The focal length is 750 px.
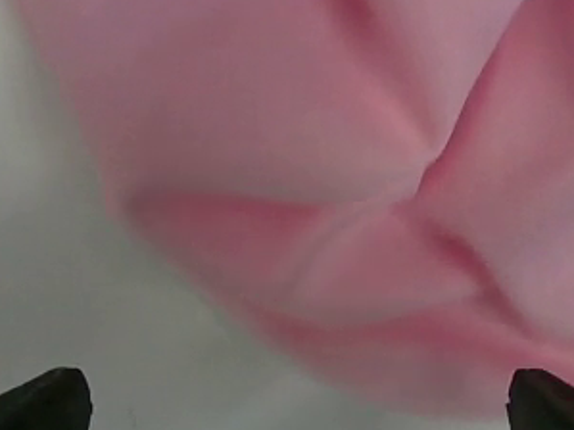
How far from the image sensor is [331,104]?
0.17 metres

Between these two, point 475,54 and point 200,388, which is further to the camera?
point 200,388

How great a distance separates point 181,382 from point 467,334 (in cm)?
7.7

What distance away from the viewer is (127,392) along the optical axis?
0.20m

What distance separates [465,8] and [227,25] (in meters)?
0.05

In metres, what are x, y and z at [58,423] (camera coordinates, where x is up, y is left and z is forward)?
(-0.038, 0.042, 0.135)

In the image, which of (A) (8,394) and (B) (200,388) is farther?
(B) (200,388)

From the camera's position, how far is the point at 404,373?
19.7 cm

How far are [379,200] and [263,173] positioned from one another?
0.03 m

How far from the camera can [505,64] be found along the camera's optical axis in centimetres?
16.8

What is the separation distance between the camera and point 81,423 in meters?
0.15

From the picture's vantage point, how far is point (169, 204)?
17.8 cm

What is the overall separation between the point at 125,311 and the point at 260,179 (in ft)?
0.17

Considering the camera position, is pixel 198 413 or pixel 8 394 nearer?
pixel 8 394

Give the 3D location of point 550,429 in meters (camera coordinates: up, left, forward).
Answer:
(-0.035, -0.044, 0.119)

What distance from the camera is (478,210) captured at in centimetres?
18.0

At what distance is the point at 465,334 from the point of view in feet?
0.63

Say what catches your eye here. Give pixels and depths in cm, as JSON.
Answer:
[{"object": "pink t-shirt", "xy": [513, 121], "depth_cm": 17.3}]
